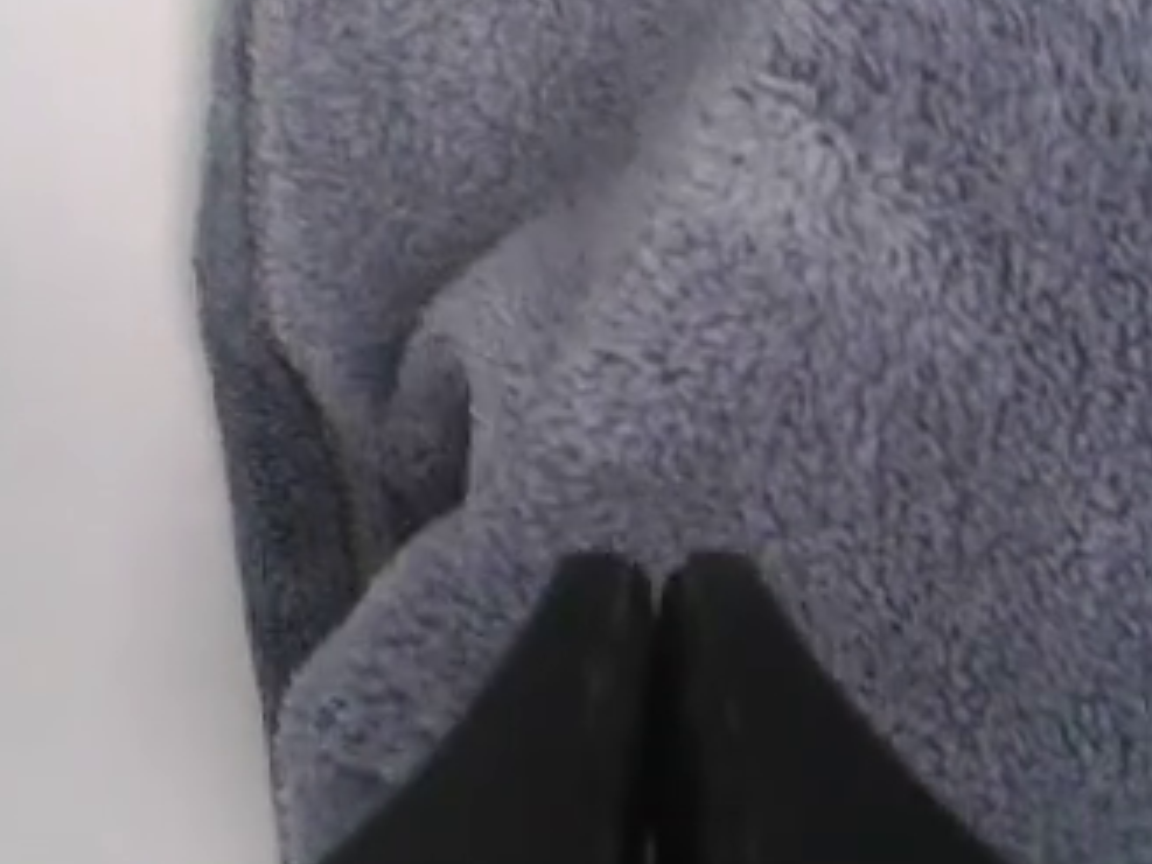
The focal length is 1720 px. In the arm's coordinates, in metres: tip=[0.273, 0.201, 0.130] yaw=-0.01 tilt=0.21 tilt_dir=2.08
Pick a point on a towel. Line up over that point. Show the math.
Towel: pixel (996, 75)
Going straight down, the gripper lands at: (695, 526)
Offset right in the image: about 0.028 m
Offset up in the image: about 0.045 m
Image right, in the arm's axes = (cos(yaw), sin(yaw)) = (cos(-0.01), sin(-0.01)) = (1.000, -0.010)
Image up, in the arm's axes = (-sin(yaw), cos(yaw)) = (0.010, 1.000)
Move = offset right * image right + offset up * image up = 0.028 * (1.000, -0.010) + 0.045 * (0.010, 1.000) = (0.028, 0.045) m
Target = tip + move = (0.273, 0.201) + (0.028, 0.045) = (0.301, 0.246) m
Length of the move = sqrt(0.028^2 + 0.045^2) = 0.053 m
Lined up to begin with (within 0.02 m)? 0.053 >= 0.02, so no
